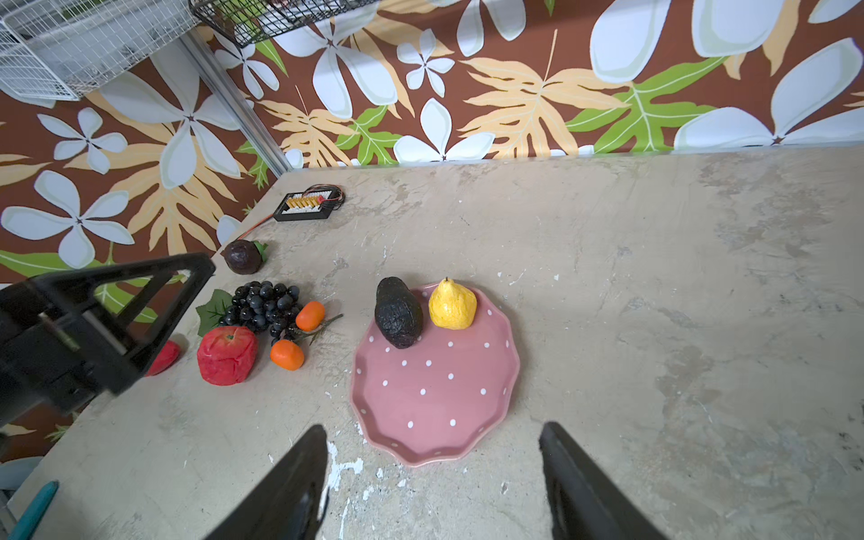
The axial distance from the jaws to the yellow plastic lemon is 224 millimeters.
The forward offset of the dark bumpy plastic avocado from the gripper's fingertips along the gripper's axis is 227 millimeters.
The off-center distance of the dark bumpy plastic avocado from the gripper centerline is 34 millimeters left.
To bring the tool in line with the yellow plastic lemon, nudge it right.
